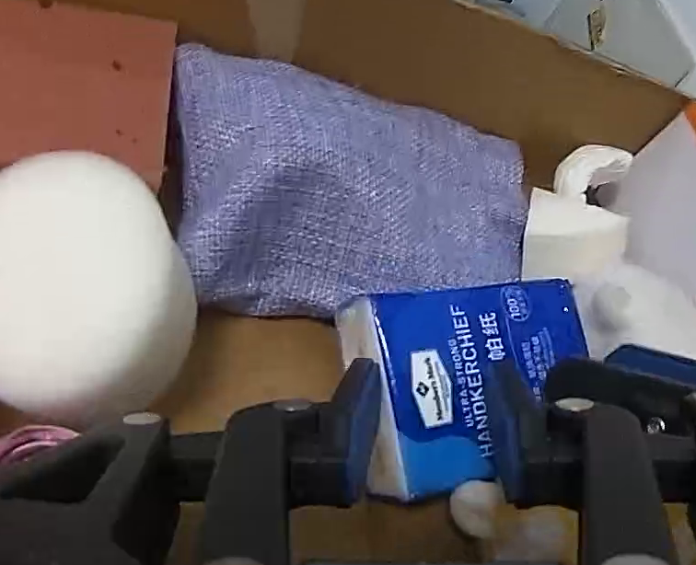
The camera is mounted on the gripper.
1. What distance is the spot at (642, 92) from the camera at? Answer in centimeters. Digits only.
25.4
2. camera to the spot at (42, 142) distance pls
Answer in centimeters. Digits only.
16.9
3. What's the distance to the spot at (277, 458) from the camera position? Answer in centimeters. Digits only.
9.1
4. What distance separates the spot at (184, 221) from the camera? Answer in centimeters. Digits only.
18.4
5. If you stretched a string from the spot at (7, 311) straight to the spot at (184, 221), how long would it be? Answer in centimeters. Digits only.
6.3
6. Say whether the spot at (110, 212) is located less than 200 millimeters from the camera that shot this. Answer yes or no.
Yes
